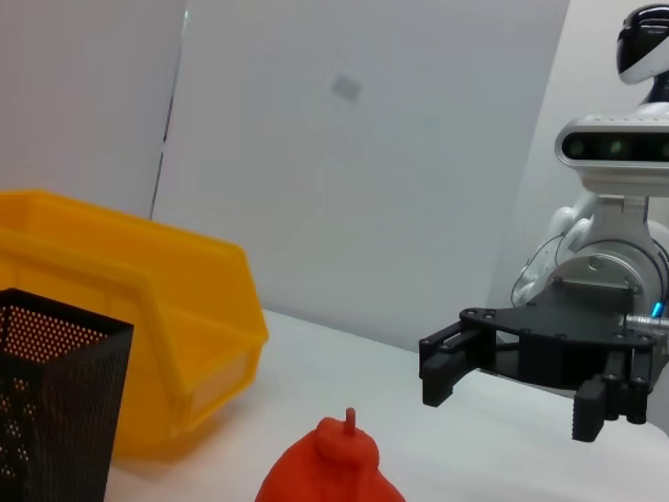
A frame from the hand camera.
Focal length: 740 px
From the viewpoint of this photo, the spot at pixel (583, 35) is 2378 mm away.
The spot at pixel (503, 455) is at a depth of 589 mm.
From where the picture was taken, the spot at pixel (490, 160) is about 790 mm away.
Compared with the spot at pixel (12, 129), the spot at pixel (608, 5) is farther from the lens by 1759 mm.
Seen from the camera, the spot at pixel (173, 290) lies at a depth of 547 mm.
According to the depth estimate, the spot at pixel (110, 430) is 353 mm from the camera.
